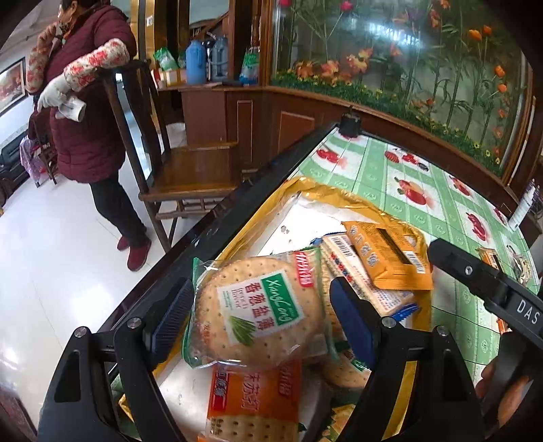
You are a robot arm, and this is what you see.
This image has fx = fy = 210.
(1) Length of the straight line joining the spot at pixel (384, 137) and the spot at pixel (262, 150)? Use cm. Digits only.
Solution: 84.3
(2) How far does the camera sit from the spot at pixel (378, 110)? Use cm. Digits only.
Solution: 93.9
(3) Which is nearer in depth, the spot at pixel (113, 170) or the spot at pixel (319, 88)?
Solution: spot at pixel (113, 170)
